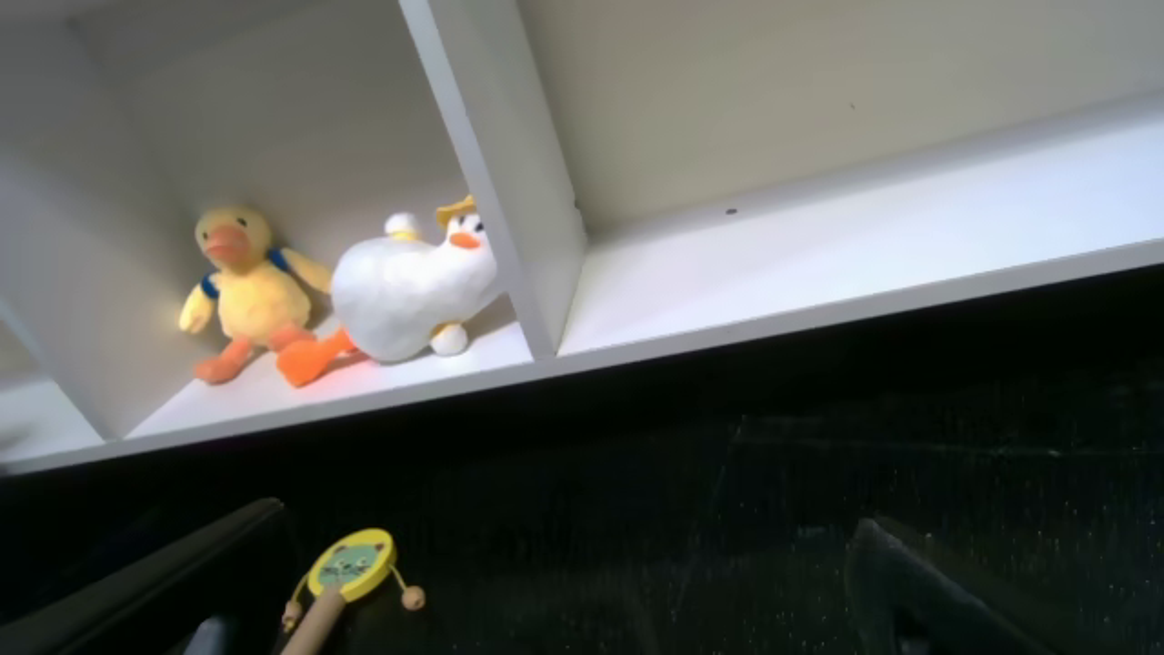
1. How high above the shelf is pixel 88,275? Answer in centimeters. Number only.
9.8
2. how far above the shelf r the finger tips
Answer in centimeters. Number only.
8.1
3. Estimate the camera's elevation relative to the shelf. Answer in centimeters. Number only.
15.2
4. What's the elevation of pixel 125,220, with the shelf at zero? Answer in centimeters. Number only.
12.0
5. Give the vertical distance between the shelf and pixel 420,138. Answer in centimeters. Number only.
10.9
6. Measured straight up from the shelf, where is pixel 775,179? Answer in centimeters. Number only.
0.0
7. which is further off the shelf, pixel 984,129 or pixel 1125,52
pixel 1125,52
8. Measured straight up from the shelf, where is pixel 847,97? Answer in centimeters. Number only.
4.9
